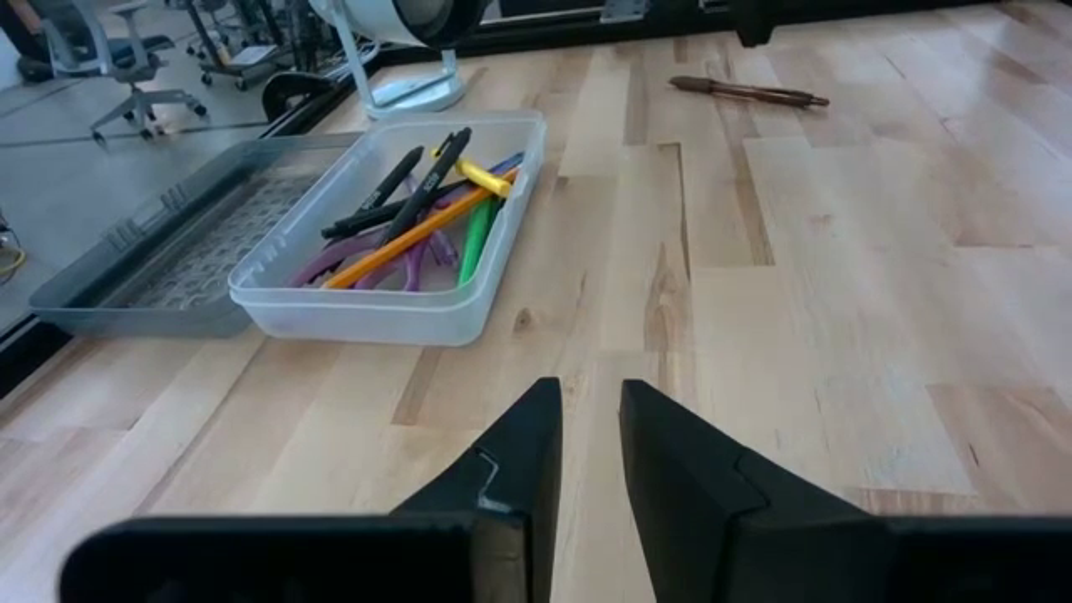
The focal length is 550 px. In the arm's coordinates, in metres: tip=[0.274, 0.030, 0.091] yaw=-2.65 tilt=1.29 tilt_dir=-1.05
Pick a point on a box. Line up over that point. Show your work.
Box: at (478, 298)
Spot straight below the gripper: below the picture
Error right in the picture ≈ -0.049 m
Error up in the picture ≈ 0.134 m
Picture right, in the arm's axes = (cos(yaw), sin(yaw)) = (cos(-2.65), sin(-2.65)) = (-0.882, -0.472)
Picture up, in the arm's axes = (-sin(yaw), cos(yaw)) = (0.472, -0.882)
Move = error right · picture right + error up · picture up = -0.049 · (-0.882, -0.472) + 0.134 · (0.472, -0.882) = (0.106, -0.095) m
Target = tip + move = (0.274, 0.030) + (0.106, -0.095) = (0.380, -0.065) m
Distance to move = √(0.106² + (-0.095)²) = 0.142 m
Lined up before moving (within 0.02 m)? 0.142 ≥ 0.02, so no
